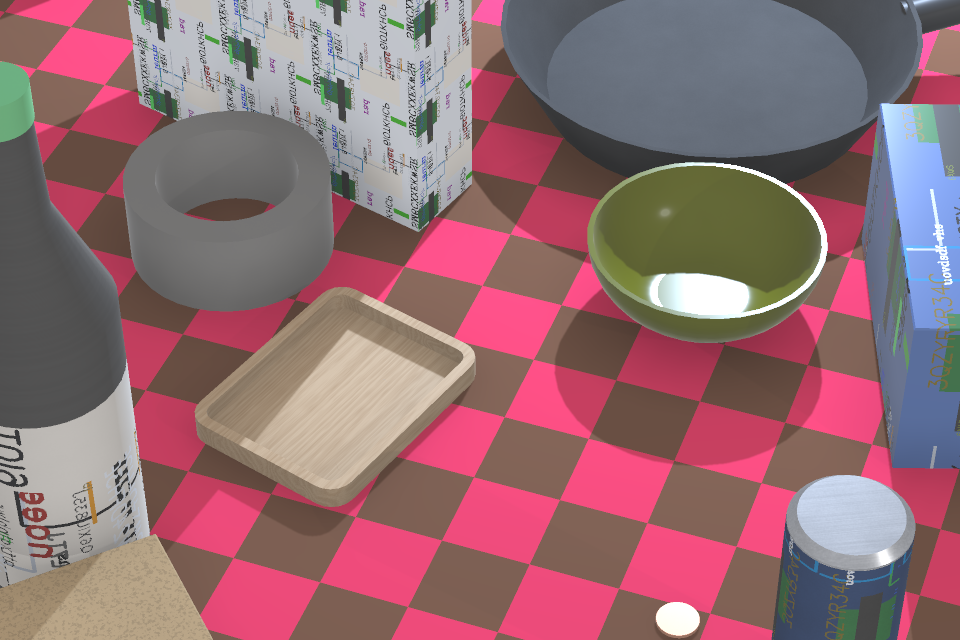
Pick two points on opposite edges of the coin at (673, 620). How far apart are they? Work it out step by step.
Actual size ≈ 2.0 cm
Edges: (655, 620), (699, 620)
Size in the image = 699 − 655 = 44 px
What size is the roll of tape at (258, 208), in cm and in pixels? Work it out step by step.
Actual size ≈ 10.7 cm
Edges: (127, 219), (331, 202)
Size in the image = √((331 − 127)² + (219 − 202)²) = 205 px
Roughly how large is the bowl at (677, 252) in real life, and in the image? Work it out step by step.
Actual size ≈ 12.2 cm
Edges: (589, 252), (826, 252)
Size in the image = 826 − 589 = 237 px
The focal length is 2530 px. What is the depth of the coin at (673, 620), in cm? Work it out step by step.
Distance = focal length × actual size ÷ size in the image = 2530 × 2.0 ÷ 44 = 115.0 cm
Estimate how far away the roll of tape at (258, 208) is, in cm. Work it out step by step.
Distance = focal length × actual size ÷ size in the image = 2530 × 10.7 ÷ 205 = 132.1 cm
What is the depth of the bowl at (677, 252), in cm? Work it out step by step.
Distance = focal length × actual size ÷ size in the image = 2530 × 12.2 ÷ 237 = 130.2 cm
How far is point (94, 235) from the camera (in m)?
1.376
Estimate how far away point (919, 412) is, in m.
1.218
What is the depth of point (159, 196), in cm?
132.5
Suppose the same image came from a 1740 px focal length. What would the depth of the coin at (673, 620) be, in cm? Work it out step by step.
Distance = focal length × actual size ÷ size in the image = 1740 × 2.0 ÷ 44 = 79.1 cm
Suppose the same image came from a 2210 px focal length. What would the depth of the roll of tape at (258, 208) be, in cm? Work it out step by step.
Distance = focal length × actual size ÷ size in the image = 2210 × 10.7 ÷ 205 = 115.4 cm
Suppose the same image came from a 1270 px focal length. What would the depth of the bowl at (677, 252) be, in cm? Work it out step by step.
Distance = focal length × actual size ÷ size in the image = 1270 × 12.2 ÷ 237 = 65.4 cm
